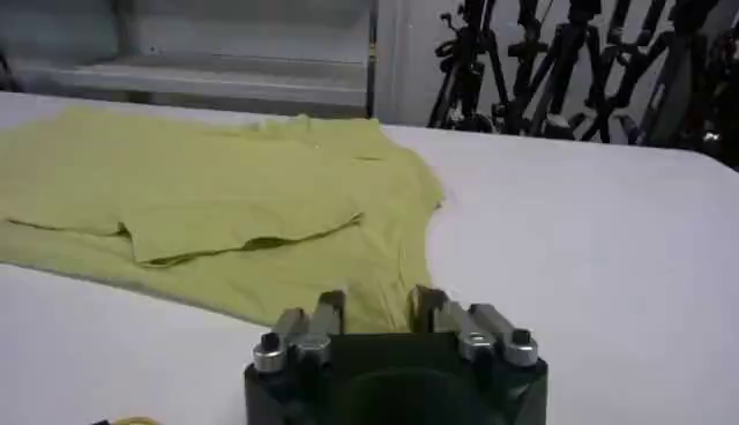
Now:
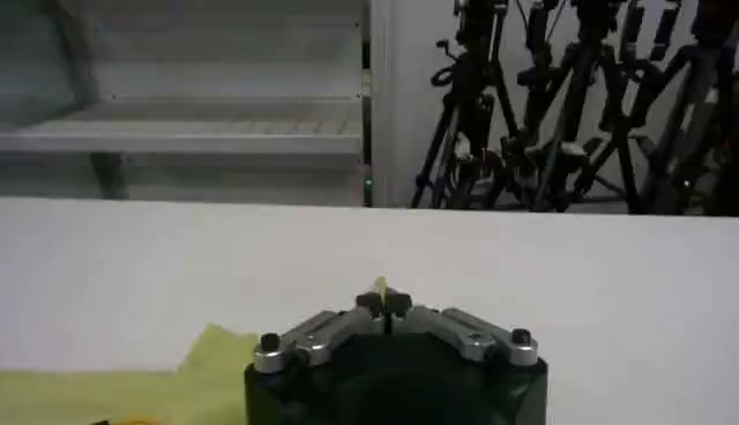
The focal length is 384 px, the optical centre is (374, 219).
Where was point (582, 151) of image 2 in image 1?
[566, 124]
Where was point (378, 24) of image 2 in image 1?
out of view
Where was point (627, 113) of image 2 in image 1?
[612, 93]
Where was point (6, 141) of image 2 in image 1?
[62, 76]
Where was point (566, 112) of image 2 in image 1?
[552, 87]
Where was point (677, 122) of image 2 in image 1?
[650, 102]
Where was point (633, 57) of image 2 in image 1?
[619, 40]
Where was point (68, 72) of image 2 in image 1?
[113, 22]
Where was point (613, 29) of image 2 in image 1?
[598, 11]
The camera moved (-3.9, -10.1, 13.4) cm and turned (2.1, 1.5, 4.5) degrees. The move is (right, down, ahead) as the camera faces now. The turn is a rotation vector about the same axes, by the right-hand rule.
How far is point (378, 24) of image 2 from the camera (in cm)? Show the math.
Same point in image 1: out of view, so can't triangulate
Depth by eye: about 108.1 cm
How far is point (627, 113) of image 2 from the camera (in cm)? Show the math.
Same point in image 1: (612, 93)
Lens distortion: small
Corrected for the turn = (612, 93) rotated by (-2.1, -1.5, -4.5) degrees = (586, 93)
Disparity in x = 586 - 627 = -41 px
Pixels from centre = 586 - 374 = 212 px
Depth = (focal length * move right - pixels from centre * move ahead) / disparity = (384 * (-3.9) - 212 * 13.4) / (-41) = (-1497.6 - 2840.8) / (-41) = -4338.4 / (-41) = 105.8 cm
